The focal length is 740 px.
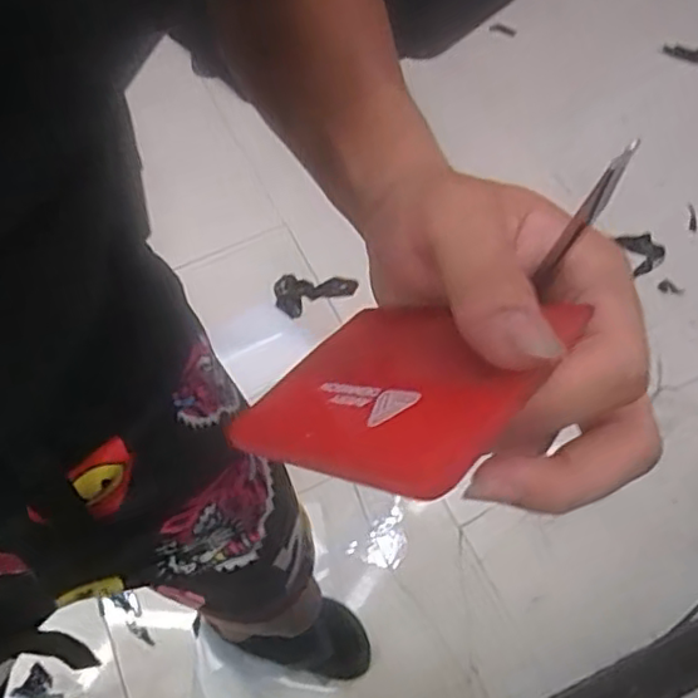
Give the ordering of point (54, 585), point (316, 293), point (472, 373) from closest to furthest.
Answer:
point (472, 373)
point (54, 585)
point (316, 293)

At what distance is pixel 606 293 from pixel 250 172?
1.540 metres

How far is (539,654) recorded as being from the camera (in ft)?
3.747

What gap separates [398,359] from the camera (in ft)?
0.742

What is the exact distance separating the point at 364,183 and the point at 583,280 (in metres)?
0.111

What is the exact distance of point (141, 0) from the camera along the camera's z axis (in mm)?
445

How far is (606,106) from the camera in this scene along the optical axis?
1980 mm

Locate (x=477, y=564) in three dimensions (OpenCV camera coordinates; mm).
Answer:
(215, 359, 1226)

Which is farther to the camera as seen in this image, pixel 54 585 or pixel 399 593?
pixel 399 593

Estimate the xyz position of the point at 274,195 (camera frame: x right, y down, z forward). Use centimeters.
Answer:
(-16.7, -34.4, 164.6)

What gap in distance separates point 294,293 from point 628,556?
808mm

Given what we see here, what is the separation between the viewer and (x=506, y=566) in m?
1.214

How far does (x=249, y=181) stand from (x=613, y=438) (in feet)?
5.014

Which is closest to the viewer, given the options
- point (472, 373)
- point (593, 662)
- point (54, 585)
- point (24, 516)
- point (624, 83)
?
point (472, 373)

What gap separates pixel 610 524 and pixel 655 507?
0.263 feet

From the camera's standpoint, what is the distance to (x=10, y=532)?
17.40 inches

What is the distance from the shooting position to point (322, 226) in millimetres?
1622

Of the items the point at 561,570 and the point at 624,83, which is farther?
the point at 624,83

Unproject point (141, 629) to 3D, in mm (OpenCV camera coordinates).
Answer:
(-335, 453, 1187)

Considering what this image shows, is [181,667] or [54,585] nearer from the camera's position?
[54,585]

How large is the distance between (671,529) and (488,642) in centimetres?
35.9

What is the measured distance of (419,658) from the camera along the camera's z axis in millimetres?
1172

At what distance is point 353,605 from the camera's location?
48.32 inches
